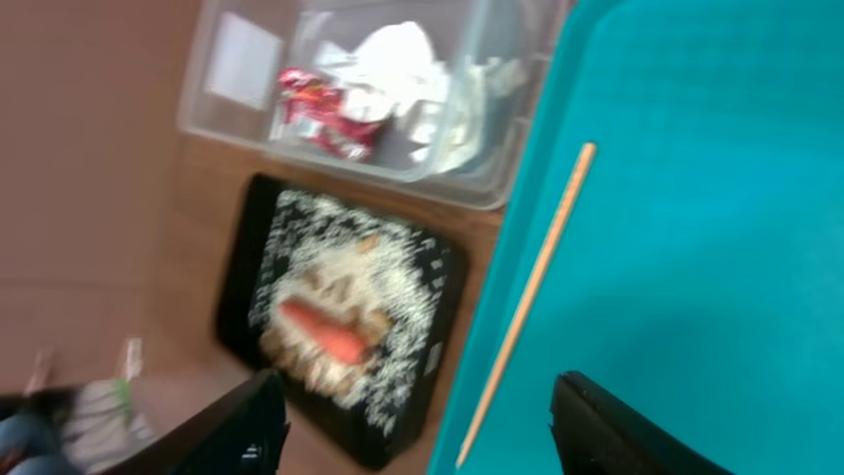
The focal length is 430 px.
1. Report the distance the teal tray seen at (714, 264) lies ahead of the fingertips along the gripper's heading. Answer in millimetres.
around 135 millimeters
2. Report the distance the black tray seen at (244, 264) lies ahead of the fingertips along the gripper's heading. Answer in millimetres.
around 345 millimeters
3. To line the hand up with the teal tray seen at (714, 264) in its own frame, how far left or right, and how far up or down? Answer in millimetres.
right 162 millimeters, down 40 millimeters
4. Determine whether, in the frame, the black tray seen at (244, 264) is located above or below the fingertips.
above
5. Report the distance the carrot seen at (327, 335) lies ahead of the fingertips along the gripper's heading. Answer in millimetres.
around 227 millimeters
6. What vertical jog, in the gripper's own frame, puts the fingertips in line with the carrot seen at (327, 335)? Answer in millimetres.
down 160 millimeters
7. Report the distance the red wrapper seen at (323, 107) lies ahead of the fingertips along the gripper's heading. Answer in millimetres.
around 336 millimeters
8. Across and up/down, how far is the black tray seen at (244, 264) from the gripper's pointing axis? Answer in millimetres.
left 195 millimeters, down 155 millimeters
